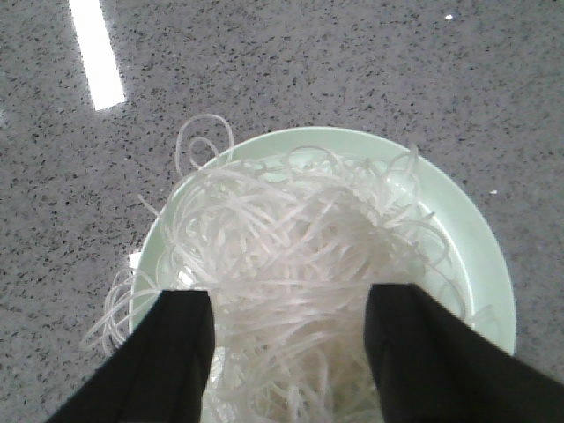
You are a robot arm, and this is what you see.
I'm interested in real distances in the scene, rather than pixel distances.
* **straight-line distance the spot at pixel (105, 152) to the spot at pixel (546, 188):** 258 millimeters
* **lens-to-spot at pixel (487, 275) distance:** 214 millimeters
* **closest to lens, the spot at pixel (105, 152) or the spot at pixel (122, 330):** the spot at pixel (122, 330)
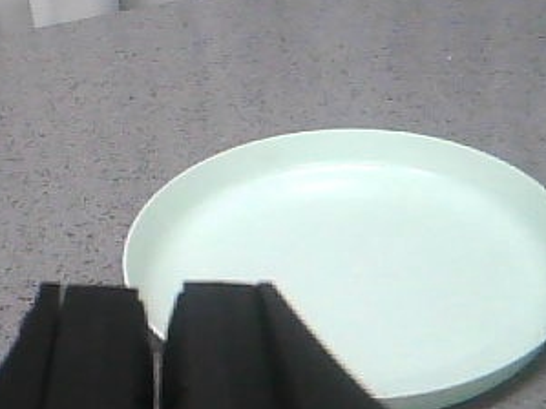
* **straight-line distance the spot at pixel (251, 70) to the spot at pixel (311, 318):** 255 millimeters
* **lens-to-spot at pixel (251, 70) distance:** 582 millimeters
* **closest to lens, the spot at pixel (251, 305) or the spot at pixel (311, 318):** the spot at pixel (251, 305)
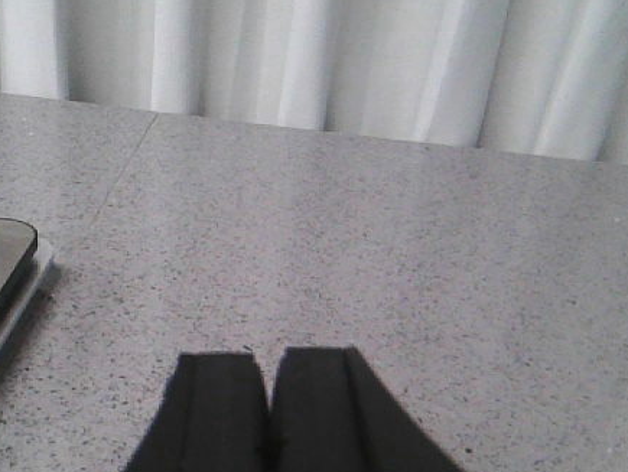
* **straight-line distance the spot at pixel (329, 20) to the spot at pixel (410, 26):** 82 millimeters
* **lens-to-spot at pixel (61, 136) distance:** 619 millimeters
